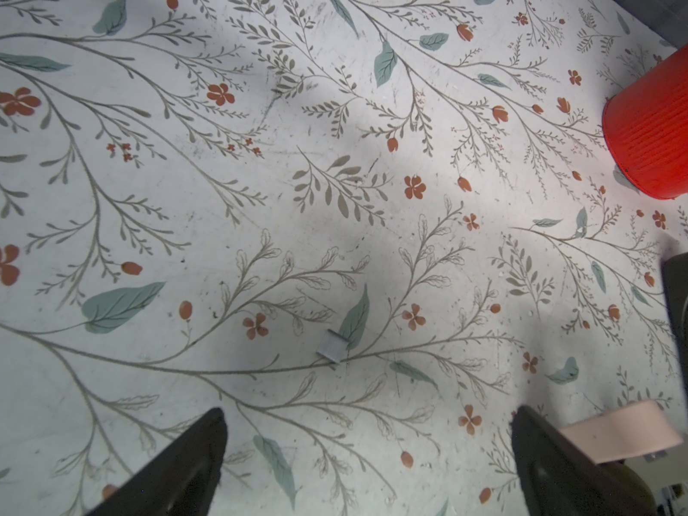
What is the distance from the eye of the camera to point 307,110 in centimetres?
18.7

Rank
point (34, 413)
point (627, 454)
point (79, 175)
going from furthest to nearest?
point (79, 175)
point (34, 413)
point (627, 454)

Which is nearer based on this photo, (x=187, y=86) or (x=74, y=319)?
(x=74, y=319)

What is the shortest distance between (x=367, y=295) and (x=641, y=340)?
21.4cm

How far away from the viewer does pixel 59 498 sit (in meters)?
0.124

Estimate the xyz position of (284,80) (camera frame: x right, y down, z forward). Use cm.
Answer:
(-3.7, -10.6, 18.9)

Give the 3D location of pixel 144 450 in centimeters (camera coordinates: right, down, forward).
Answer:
(-8.4, 7.7, 13.2)

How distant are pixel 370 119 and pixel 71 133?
16.1cm

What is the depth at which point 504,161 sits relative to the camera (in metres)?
0.211

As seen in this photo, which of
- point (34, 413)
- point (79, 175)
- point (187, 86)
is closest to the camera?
point (34, 413)

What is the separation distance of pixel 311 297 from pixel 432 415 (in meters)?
0.091

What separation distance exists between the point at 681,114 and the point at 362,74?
0.238 m

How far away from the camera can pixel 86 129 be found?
159 mm

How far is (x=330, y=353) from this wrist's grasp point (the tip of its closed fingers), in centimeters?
6.2

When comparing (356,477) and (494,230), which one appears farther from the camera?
(494,230)

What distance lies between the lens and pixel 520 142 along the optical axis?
0.219m

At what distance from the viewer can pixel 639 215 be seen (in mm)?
228

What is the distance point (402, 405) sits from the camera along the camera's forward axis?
6.12 inches

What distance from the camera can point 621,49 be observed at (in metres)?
0.280

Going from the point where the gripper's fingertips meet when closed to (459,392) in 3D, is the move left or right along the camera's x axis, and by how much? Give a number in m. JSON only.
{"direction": "right", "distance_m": 0.060}

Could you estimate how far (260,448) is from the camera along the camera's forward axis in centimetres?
13.9

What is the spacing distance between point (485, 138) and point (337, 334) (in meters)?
0.176

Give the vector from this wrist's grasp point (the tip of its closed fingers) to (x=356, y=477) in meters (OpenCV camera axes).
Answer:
(-0.001, 0.051, 0.050)

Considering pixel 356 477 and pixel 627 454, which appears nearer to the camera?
pixel 627 454

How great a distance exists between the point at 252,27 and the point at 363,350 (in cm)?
20.2

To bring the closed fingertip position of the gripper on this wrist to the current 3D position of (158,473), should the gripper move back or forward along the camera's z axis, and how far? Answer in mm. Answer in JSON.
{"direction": "back", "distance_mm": 23}

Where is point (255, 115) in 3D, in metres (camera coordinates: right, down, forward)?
(-0.052, -0.080, 0.179)
